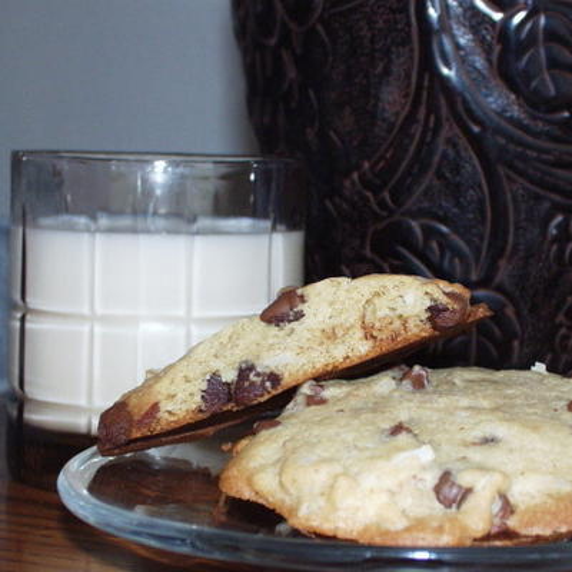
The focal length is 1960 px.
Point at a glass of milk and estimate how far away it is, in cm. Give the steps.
Pixel: (137, 266)
Endpoints: (9, 352), (298, 163)
Span in pixels = sqrt((298 - 9)^2 + (352 - 163)^2) = 345 px
Real span ≈ 9.2 cm
Distance from the camera = focal length * real span / span in pixels = 1960 * 9.2 / 345 = 52.3 cm
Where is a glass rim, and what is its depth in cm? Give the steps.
Pixel: (152, 158)
Endpoints: (12, 155), (301, 160)
Span in pixels = sqrt((301 - 12)^2 + (160 - 155)^2) = 289 px
Real span ≈ 7.8 cm
Distance from the camera = focal length * real span / span in pixels = 1960 * 7.8 / 289 = 52.9 cm
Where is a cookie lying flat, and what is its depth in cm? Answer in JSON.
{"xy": [452, 456], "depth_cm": 43.5}
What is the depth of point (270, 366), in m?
0.468
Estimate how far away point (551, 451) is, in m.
0.441
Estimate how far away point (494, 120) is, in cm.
55.6
